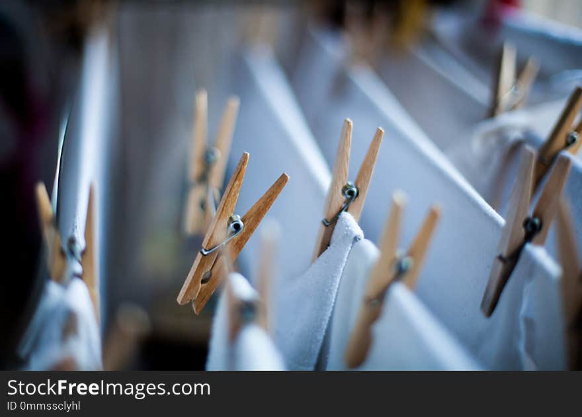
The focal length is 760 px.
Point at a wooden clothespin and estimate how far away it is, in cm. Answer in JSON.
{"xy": [389, 276], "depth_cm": 32.6}
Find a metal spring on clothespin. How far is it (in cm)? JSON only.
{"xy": [348, 200], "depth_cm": 33.0}
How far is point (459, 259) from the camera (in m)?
0.359
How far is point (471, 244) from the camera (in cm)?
35.0
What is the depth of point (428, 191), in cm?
38.6
